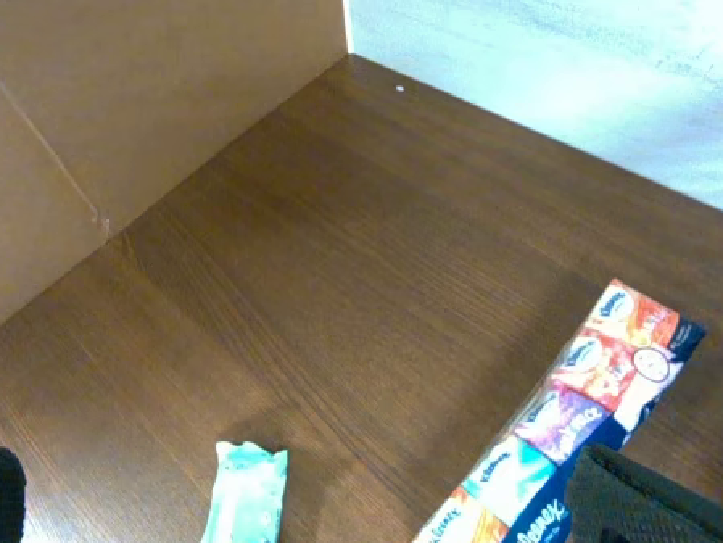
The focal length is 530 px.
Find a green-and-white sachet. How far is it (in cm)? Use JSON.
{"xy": [243, 508], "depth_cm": 38.6}
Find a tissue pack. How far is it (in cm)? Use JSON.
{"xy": [557, 443], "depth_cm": 35.6}
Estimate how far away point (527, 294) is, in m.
0.490
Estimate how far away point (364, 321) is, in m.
0.500
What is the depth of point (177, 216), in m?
0.612
